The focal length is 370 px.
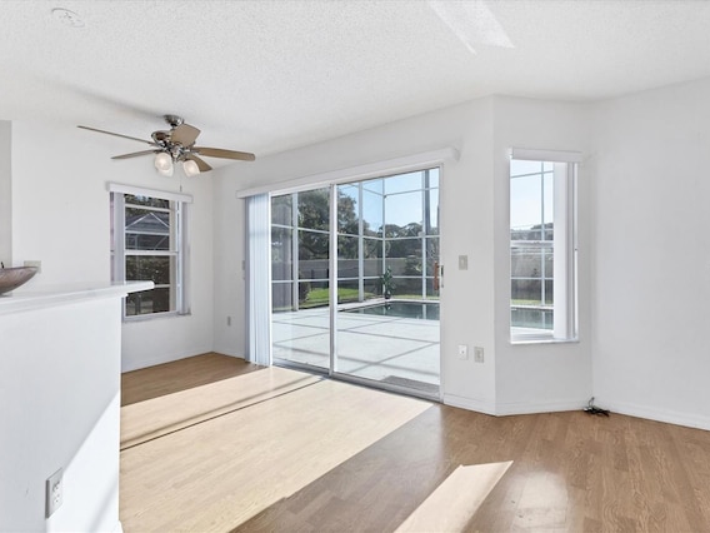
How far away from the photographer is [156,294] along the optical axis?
192 inches

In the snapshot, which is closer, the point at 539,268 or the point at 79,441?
the point at 79,441

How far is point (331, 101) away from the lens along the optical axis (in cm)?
321

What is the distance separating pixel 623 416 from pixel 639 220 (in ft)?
5.30

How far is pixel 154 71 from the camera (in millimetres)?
2646

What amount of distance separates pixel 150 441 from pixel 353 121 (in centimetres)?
321

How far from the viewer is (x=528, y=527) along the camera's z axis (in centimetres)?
179

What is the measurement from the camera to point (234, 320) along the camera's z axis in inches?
203

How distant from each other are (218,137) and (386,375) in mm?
3168

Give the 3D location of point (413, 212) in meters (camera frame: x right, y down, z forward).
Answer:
(0.58, -0.54, 3.69)

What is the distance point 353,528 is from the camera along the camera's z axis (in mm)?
1800

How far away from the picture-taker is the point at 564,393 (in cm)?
320

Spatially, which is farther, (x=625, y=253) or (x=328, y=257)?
(x=328, y=257)

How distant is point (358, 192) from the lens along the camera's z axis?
4058 millimetres

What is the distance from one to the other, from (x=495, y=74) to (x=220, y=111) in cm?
236

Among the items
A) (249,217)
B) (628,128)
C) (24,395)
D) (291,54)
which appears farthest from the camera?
(249,217)

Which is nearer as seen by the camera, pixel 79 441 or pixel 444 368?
pixel 79 441

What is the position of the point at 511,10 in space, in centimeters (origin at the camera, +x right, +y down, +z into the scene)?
(87, -142, 206)

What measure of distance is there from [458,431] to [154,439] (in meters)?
2.26

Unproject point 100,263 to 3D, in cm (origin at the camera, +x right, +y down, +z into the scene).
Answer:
(-290, -4, 423)

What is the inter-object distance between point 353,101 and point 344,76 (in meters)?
0.43

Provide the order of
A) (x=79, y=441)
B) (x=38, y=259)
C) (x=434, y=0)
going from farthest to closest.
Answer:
(x=38, y=259) > (x=434, y=0) > (x=79, y=441)

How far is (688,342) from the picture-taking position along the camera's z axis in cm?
289
